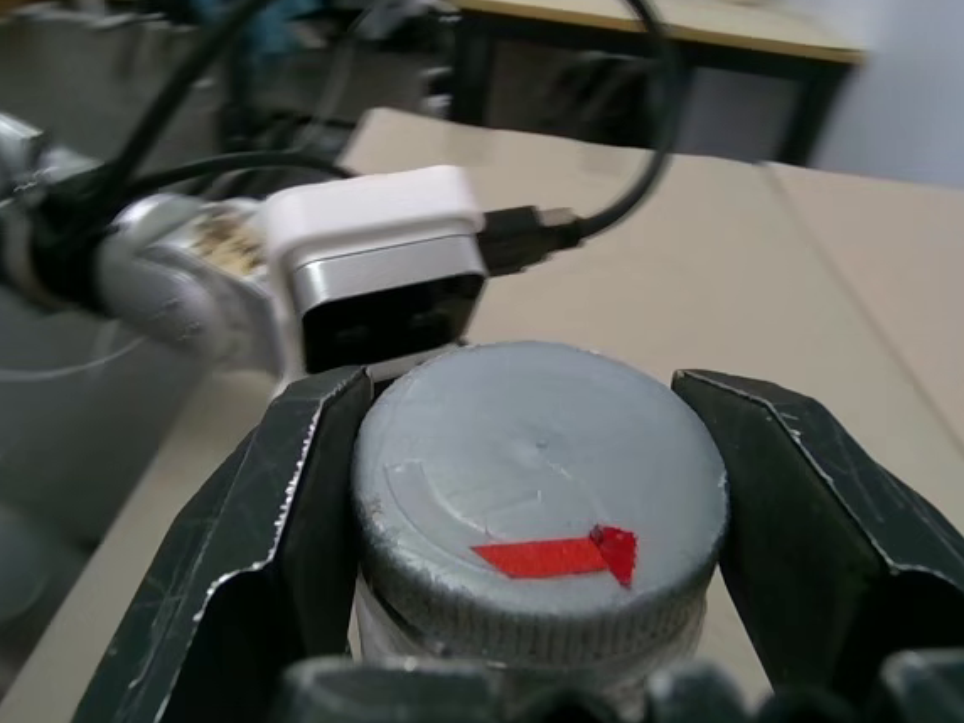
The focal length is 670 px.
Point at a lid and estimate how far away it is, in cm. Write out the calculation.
Pixel: (541, 489)
Edge pixels: (352, 484), (721, 537)
Span in the image = √((721 - 352)² + (537 - 484)²) = 373 px
Real span ≈ 4.2 cm
Distance from the camera = focal length × real span / span in the image = 670 × 4.2 / 373 = 7.5 cm
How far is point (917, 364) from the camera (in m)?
0.40
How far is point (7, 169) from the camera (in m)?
0.26
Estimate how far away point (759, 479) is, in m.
0.07
